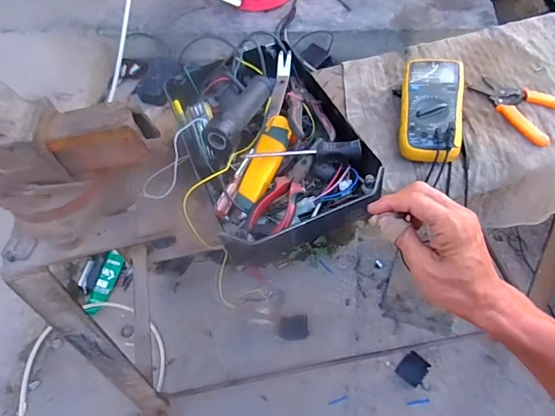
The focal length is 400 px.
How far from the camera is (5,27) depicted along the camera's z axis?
1.438 m

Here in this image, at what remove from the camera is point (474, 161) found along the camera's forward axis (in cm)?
55.1

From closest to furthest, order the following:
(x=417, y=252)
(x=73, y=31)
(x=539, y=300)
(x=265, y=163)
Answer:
(x=417, y=252) → (x=265, y=163) → (x=539, y=300) → (x=73, y=31)

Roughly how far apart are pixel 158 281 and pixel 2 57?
0.912 m

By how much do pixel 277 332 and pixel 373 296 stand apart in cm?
30.0

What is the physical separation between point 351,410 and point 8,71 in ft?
4.845

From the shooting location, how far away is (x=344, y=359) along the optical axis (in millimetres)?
1110

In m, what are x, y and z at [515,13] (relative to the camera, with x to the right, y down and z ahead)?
(1.112, -0.906, 1.835)

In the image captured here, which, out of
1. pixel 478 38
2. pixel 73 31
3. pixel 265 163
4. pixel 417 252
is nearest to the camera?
pixel 417 252

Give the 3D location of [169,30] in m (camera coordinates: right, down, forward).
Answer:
(-0.372, -0.613, 1.402)

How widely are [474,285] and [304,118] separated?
1.094ft

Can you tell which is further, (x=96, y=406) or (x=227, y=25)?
(x=227, y=25)

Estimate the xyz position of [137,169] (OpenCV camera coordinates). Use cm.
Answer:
(-21.8, -6.1, 64.2)

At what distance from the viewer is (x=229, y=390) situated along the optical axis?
3.560ft

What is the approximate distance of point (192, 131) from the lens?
1.852 feet

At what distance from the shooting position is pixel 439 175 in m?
0.546

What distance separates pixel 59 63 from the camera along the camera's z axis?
1.378 m

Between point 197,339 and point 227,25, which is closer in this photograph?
point 197,339

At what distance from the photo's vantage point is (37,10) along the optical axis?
4.953ft

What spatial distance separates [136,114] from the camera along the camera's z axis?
552 millimetres

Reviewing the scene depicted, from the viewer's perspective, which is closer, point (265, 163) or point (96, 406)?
point (265, 163)

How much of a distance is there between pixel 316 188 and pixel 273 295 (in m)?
0.788

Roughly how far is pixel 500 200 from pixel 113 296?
115.7 centimetres
